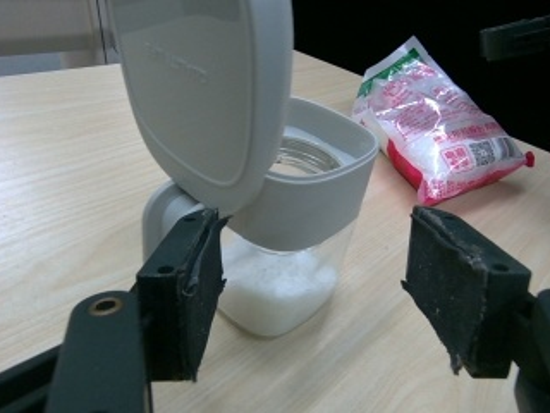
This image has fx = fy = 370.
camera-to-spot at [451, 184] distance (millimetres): 308
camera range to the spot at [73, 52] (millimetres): 1485
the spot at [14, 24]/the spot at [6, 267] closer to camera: spot at [6, 267]
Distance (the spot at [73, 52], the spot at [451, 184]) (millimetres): 1618
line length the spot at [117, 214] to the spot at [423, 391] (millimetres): 223
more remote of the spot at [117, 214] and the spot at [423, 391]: spot at [117, 214]
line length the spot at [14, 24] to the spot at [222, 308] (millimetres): 1586
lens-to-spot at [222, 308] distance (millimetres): 204
